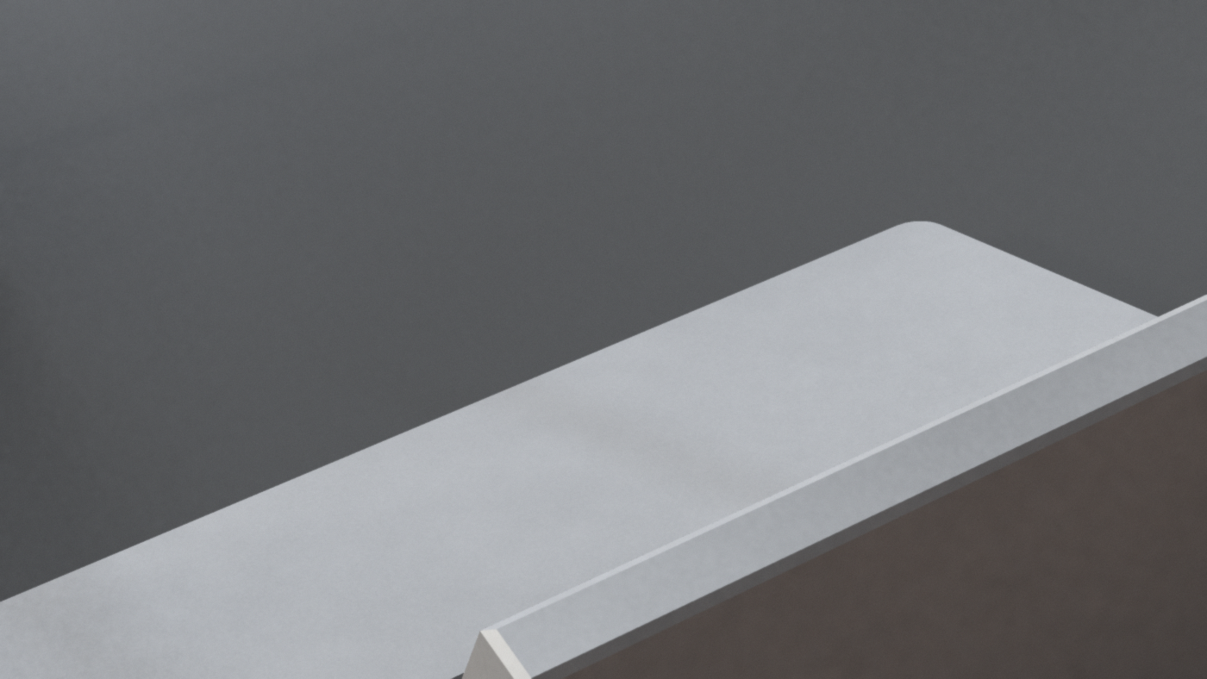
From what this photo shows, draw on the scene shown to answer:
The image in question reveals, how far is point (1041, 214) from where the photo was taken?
2.711ft

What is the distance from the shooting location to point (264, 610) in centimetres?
66.4

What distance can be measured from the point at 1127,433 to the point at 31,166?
604mm

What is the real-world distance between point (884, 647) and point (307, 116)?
0.59 metres

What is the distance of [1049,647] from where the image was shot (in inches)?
15.78

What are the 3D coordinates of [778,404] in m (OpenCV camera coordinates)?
(0.039, 0.014, 0.723)

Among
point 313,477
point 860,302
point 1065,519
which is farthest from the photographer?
point 860,302

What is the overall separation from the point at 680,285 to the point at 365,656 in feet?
0.63

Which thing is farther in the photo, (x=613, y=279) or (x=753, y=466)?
(x=613, y=279)

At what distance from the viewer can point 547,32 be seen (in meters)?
0.97

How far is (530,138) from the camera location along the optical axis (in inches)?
35.44

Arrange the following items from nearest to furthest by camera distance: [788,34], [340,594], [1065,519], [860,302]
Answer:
[1065,519] → [340,594] → [860,302] → [788,34]

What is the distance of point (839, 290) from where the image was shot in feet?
2.53

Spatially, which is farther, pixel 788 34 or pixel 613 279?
pixel 788 34

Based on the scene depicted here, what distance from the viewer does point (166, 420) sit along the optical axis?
30.31 inches

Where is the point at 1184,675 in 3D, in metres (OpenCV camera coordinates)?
(0.080, 0.046, 0.451)

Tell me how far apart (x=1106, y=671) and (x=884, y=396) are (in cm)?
29.8

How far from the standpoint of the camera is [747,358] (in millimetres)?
744

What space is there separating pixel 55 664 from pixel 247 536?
0.186 feet

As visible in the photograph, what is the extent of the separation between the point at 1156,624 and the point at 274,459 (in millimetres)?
357

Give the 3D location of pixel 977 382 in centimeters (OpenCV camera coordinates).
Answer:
(8.2, 0.9, 72.4)

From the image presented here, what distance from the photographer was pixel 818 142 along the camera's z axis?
0.88 m

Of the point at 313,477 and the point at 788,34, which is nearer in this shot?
the point at 313,477
